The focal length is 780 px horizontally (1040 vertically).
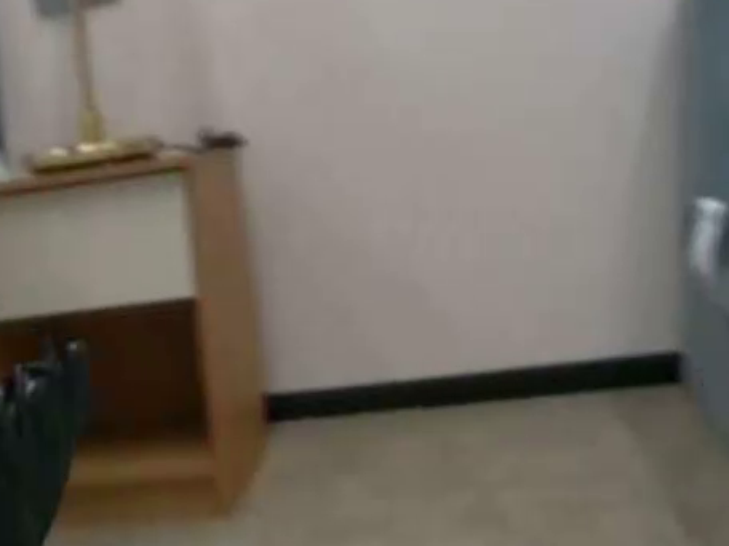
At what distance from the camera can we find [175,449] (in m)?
1.287

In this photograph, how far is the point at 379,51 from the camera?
1.530 meters

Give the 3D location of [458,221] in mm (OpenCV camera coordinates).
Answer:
(181, -72, 1534)

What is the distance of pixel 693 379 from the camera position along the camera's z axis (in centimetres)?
141.3

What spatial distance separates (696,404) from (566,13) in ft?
1.930

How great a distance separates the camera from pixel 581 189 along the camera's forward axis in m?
1.507

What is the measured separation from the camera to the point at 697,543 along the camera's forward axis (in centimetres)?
99.5

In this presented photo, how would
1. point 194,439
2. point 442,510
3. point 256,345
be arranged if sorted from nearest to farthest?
point 442,510
point 194,439
point 256,345

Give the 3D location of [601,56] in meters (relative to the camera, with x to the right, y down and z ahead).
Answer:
(0.439, -0.298, 1.487)

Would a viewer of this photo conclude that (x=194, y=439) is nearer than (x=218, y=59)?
Yes

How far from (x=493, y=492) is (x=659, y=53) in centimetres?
71.3

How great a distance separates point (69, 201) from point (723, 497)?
1017mm

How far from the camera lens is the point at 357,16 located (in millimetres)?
1530

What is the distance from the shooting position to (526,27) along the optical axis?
149.8 centimetres

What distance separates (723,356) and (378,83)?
722 millimetres

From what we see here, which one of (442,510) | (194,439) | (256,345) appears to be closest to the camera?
(442,510)

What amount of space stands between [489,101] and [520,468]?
0.545 metres

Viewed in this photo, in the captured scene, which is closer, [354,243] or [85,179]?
[85,179]

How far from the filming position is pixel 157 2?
1571 millimetres

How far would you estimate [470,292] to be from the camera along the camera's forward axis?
153.9 centimetres

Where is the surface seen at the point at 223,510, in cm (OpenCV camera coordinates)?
(-22.9, 28.8, 122.9)

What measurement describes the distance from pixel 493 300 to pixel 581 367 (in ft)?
0.653
